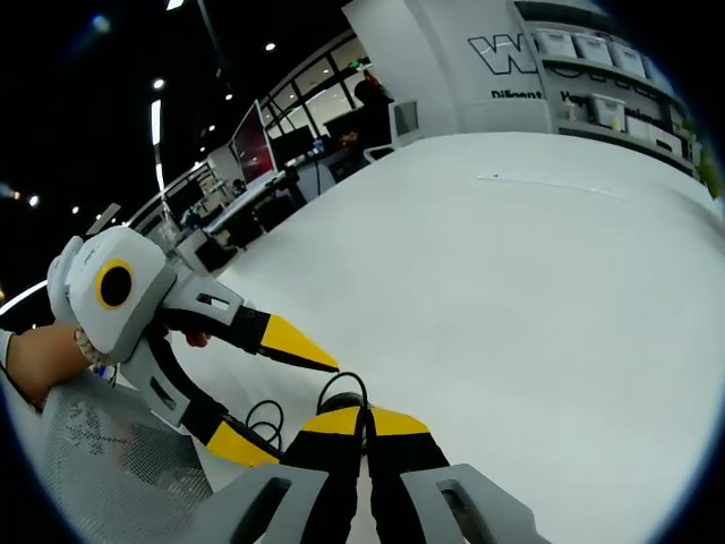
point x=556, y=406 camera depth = 3.9 inches.
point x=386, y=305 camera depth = 8.8 inches.
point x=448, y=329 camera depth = 7.0 inches.
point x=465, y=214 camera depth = 11.7 inches.
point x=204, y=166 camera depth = 143.3 inches.
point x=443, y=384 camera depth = 5.8 inches.
